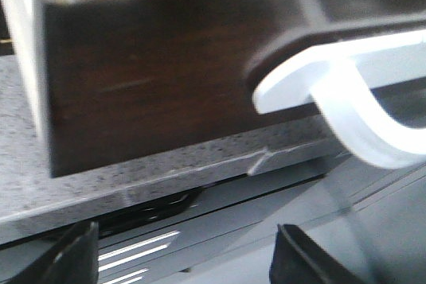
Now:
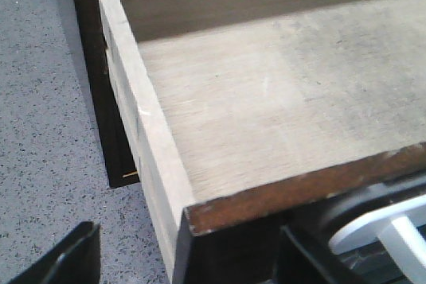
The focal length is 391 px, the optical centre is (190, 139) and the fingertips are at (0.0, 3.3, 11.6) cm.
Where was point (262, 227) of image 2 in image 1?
[171, 34]
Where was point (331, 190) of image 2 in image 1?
out of view
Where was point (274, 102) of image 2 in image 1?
out of view
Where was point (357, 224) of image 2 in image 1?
[294, 66]
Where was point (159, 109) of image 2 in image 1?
out of view
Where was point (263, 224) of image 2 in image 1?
[174, 22]
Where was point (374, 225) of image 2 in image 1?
[311, 72]
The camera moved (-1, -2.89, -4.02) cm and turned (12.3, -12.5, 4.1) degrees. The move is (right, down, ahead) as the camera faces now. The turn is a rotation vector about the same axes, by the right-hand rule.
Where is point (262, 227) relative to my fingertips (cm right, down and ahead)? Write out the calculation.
Same point in image 1: (171, 34)
Lens distortion: small
With the camera's turn undone = (171, 34) rotated by (-12.3, 12.5, -4.1) degrees = (252, 118)
Disparity in y = 118 - 227 = -109 px
Pixels from centre = 118 - 139 = -21 px
Depth = (focal length * move down - pixels from centre * move ahead) / disparity = (391 * (-2.89) - (-21) * (-4.02)) / (-109) = (-1129.99 - 84.42) / (-109) = -1214.41 / (-109) = 11.1 cm
Right of the camera = (x - centre x) * depth / focal length = (262 - 190) * 11.1 / 391 = 2.0 cm
Down from the camera = (y - centre y) * depth / focal length = (227 - 139) * 11.1 / 391 = 2.5 cm
Offset = (right, down, depth) - fingertips = (2.0, 2.5, 11.1) - (0.0, 3.3, 11.6) = (2.0, -0.8, -0.5) cm
Between the fingers? maybe
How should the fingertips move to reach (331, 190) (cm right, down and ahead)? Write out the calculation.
Same point in image 1: out of view, so can't triangulate
Depth ~ 11.5 cm
Right of the camera = (x - centre x) * depth / focal length = (331 - 190) * 11.5 / 391 = 4.1 cm
Down from the camera = (y - centre y) * depth / focal length = (190 - 139) * 11.5 / 391 = 1.5 cm
Offset = (right, down, depth) - fingertips = (4.1, 1.5, 11.5) - (0.0, 3.3, 11.6) = (4.1, -1.8, -0.1) cm
Between the fingers? no
